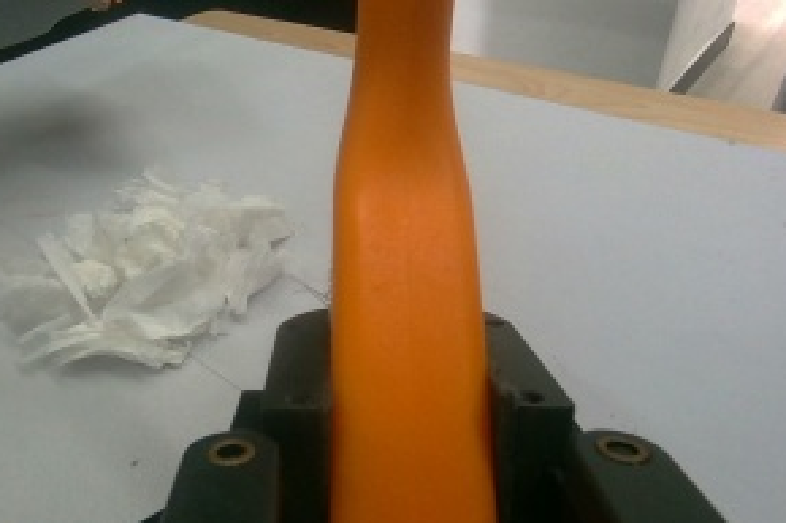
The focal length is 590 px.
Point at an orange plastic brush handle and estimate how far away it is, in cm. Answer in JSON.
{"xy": [413, 475], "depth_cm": 7.5}
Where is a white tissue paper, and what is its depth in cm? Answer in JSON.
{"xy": [158, 264], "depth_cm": 26.4}
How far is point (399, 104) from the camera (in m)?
0.09
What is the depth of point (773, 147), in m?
0.37
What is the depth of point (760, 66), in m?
1.87
